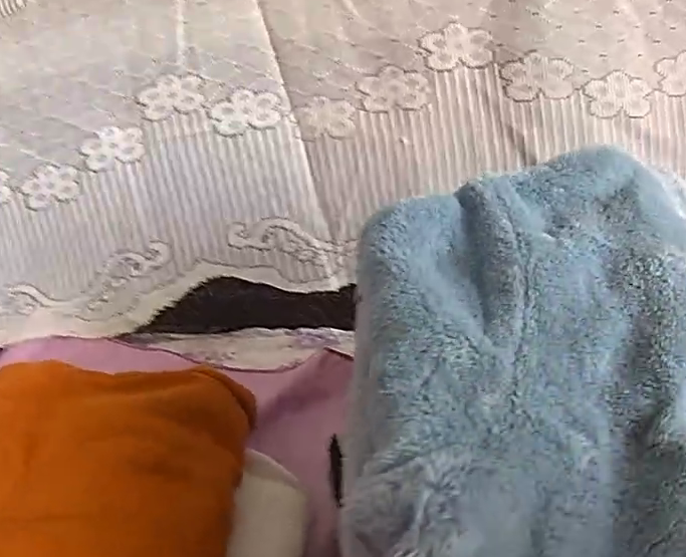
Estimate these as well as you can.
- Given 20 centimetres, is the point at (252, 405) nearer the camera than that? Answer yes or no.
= no
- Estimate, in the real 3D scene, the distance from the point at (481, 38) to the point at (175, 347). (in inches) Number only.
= 13.2
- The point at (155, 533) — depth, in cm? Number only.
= 21.6
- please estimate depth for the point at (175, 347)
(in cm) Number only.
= 47.3
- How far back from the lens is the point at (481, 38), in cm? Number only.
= 42.7
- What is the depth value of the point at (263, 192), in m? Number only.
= 0.488
